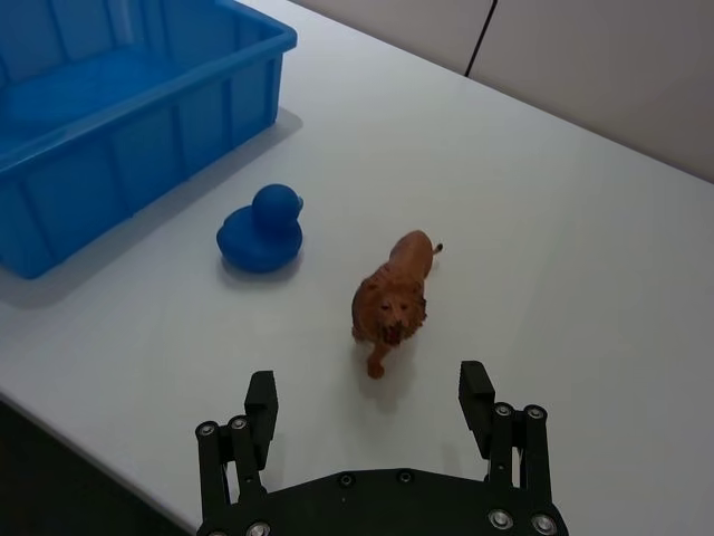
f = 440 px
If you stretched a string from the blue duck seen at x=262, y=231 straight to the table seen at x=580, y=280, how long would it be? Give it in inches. ~8.8 inches
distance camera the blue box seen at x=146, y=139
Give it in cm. ~24.4 centimeters
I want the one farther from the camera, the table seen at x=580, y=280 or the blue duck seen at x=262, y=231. the table
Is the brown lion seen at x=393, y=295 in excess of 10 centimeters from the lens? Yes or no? yes
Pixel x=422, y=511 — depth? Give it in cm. ~10.1 centimeters
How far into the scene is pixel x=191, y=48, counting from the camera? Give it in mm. ~360 millimeters
